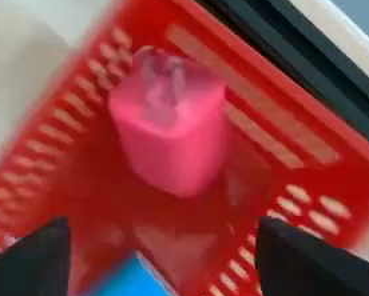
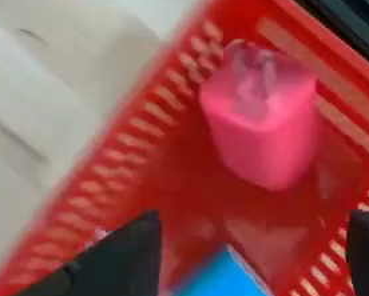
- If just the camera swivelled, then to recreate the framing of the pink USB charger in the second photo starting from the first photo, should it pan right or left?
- left
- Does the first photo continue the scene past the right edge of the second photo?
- yes
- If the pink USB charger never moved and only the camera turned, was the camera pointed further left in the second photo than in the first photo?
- yes
